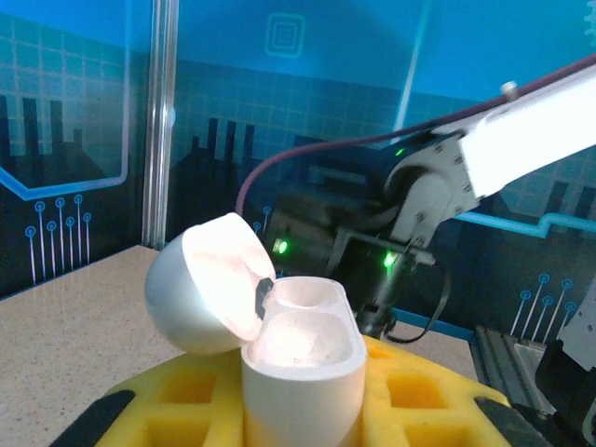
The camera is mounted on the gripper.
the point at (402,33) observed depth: 24.3 inches.
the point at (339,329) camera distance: 2.8 inches.
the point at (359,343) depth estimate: 2.6 inches.
